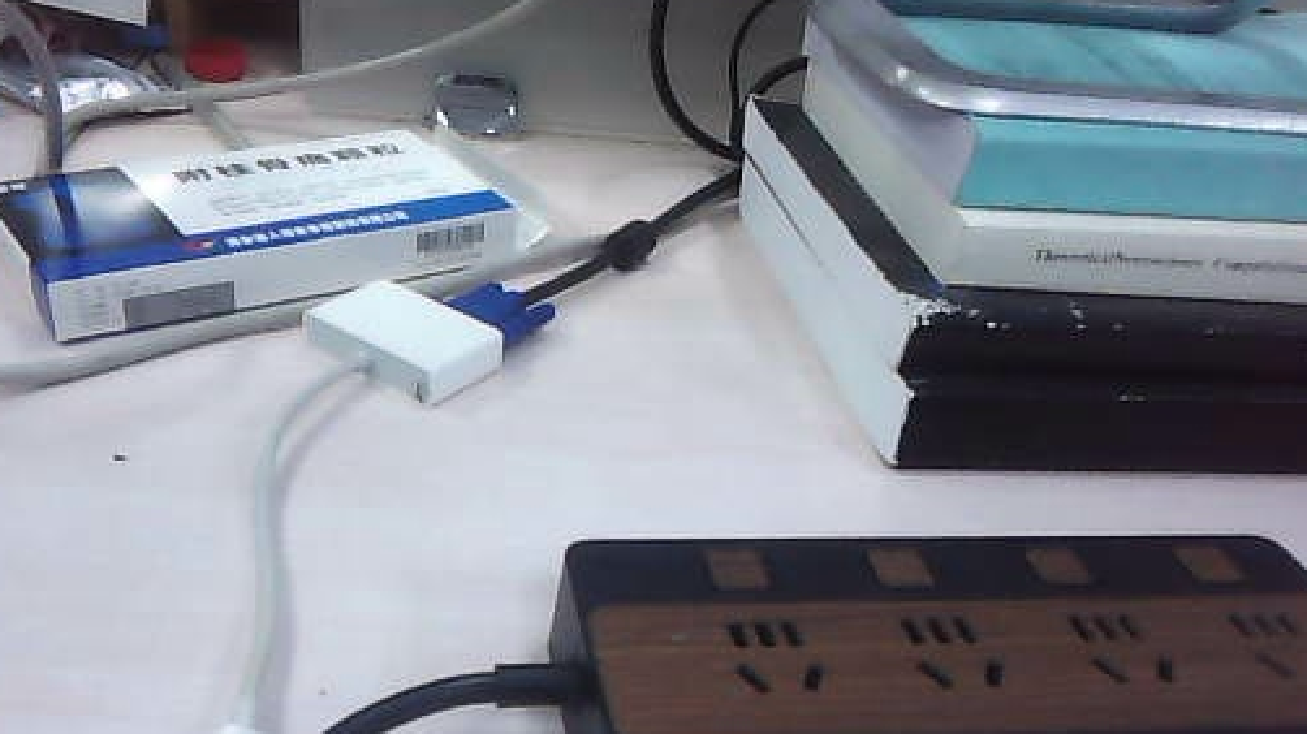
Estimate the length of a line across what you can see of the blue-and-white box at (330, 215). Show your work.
Physical size ≈ 18.9 cm
Edge pixels: (26, 262), (497, 190)
Size in the image = √((497 − 26)² + (262 − 190)²) = 476 px
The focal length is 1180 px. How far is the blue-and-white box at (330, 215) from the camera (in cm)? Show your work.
Depth = focal length × physical size / size in the image = 1180 × 18.9 / 476 = 46.9 cm
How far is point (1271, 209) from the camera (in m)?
0.395
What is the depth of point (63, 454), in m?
0.362
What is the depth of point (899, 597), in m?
0.279
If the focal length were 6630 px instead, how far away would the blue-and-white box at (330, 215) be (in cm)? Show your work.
Depth = focal length × physical size / size in the image = 6630 × 18.9 / 476 = 263.2 cm
